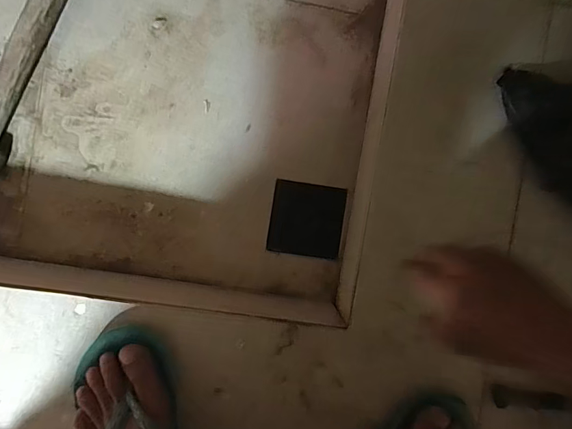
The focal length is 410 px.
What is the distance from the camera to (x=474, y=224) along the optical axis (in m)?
0.460

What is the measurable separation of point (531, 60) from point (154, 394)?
0.551m

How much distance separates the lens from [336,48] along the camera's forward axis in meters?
0.568

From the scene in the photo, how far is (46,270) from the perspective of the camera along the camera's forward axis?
518mm

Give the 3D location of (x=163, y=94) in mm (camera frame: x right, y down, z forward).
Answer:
(-163, -161, 564)

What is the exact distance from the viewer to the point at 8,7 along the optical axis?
56.2 cm

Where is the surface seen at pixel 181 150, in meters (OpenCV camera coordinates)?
(-0.140, -0.086, 0.566)

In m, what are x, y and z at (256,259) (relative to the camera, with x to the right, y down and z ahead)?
(-0.040, 0.063, 0.579)

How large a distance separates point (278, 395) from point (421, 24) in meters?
0.449

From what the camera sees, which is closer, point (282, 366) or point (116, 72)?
point (282, 366)

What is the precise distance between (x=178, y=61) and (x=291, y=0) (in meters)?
0.175

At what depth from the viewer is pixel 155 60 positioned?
562 mm

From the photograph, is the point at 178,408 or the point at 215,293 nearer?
the point at 178,408

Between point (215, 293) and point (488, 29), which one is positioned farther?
point (215, 293)

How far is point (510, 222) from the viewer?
0.461 meters

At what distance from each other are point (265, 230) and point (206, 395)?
0.224 m

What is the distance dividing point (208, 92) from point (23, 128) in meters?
0.244

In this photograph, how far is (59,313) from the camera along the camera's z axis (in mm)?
445

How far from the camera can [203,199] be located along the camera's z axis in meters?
0.569

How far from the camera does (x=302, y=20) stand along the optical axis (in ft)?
1.861

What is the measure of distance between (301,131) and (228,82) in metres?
0.118
